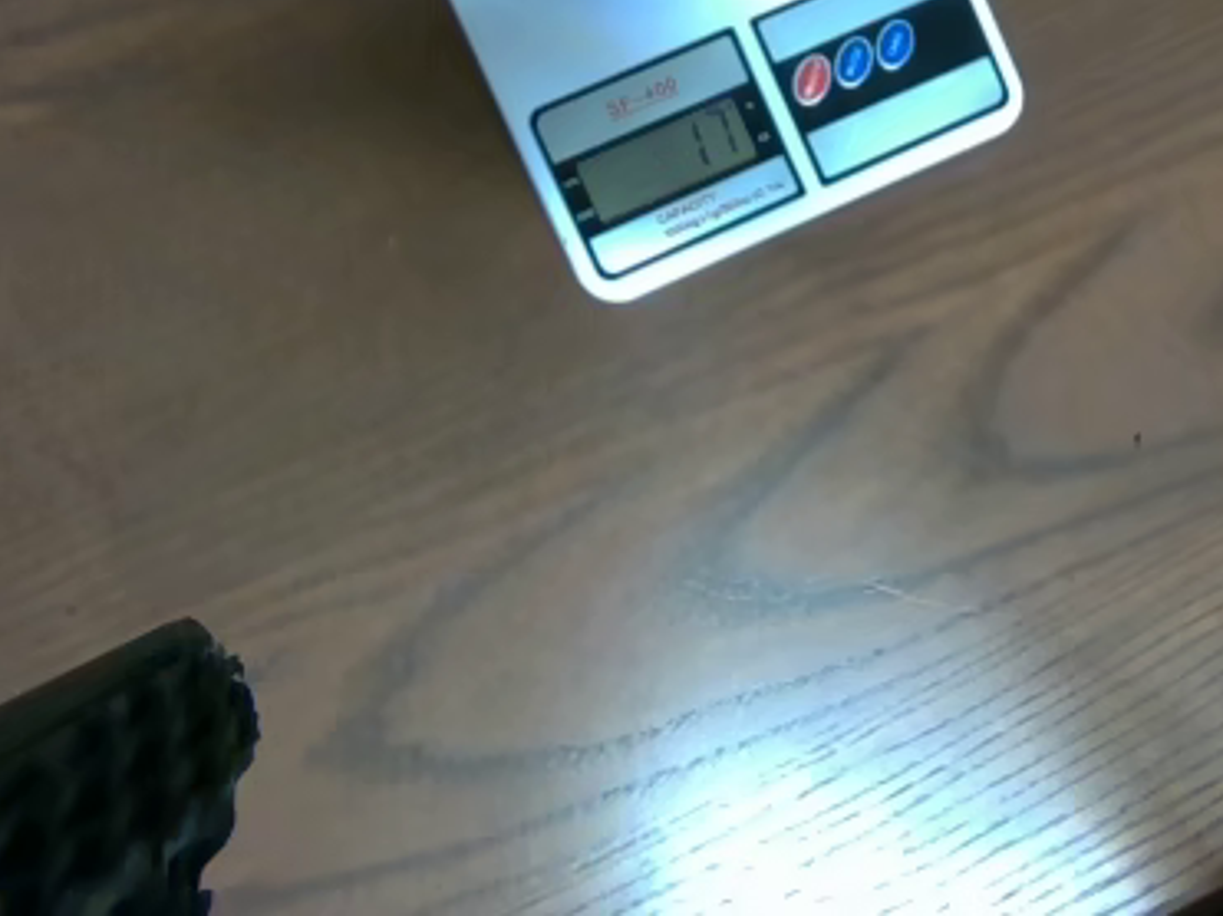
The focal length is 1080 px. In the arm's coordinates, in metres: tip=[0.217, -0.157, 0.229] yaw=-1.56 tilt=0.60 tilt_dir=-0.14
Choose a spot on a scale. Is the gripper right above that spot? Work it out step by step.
Scale: pixel (740, 47)
Where the gripper would land: (677, 541)
Gap right in the image ≈ 0.015 m
Gap up in the image ≈ 0.149 m
Image right, in the arm's axes = (cos(yaw), sin(yaw)) = (cos(-1.56), sin(-1.56)) = (0.011, -1.000)
Image up, in the arm's axes = (-sin(yaw), cos(yaw)) = (1.000, 0.011)
Move = gap right × image right + gap up × image up = 0.015 × (0.011, -1.000) + 0.149 × (1.000, 0.011) = (0.149, -0.013) m
Target = tip + move = (0.217, -0.157) + (0.149, -0.013) = (0.366, -0.170) m
Length of the move = √(0.149² + (-0.013)²) = 0.150 m
Lined up (within 0.02 m)? 0.150 ≥ 0.02, so no
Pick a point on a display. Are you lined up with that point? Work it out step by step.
Display: pixel (697, 146)
Where the gripper would land: (677, 541)
Gap right in the image ≈ 0.002 m
Gap up in the image ≈ 0.118 m
Image right, in the arm's axes = (cos(yaw), sin(yaw)) = (cos(-1.56), sin(-1.56)) = (0.011, -1.000)
Image up, in the arm's axes = (-sin(yaw), cos(yaw)) = (1.000, 0.011)
Move = gap right × image right + gap up × image up = 0.002 × (0.011, -1.000) + 0.118 × (1.000, 0.011) = (0.118, -0.001) m
Target = tip + move = (0.217, -0.157) + (0.118, -0.001) = (0.335, -0.158) m
Length of the move = √(0.118² + (-0.001)²) = 0.118 m
Lined up (within 0.02 m)? 0.118 ≥ 0.02, so no
